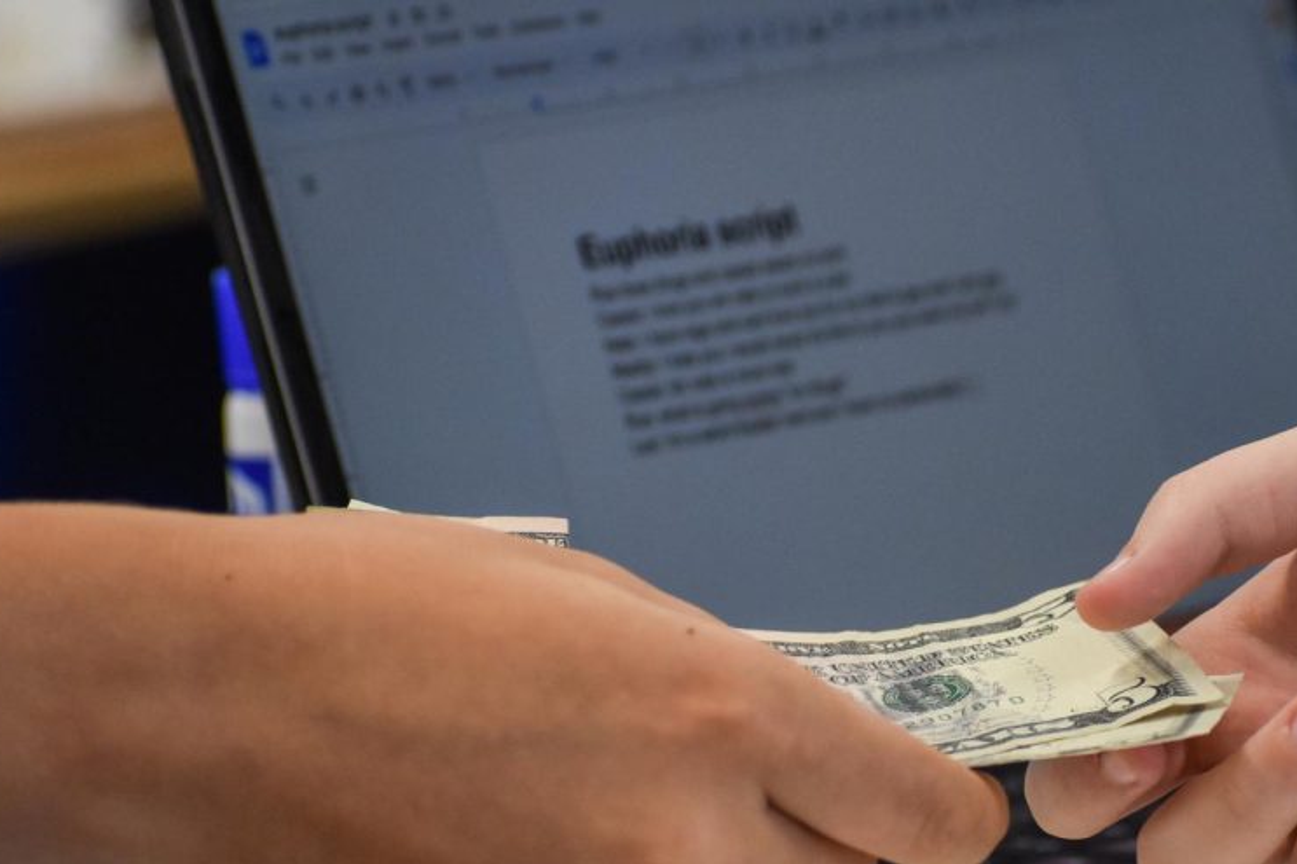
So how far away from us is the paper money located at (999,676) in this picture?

58.1 cm

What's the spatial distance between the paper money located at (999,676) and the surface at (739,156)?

19.8 cm

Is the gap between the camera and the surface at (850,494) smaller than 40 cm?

no

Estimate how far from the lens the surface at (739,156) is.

73.7 cm

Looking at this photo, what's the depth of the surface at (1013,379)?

75.5 cm

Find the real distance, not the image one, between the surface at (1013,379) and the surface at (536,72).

12.1 cm

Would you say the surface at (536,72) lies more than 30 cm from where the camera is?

yes

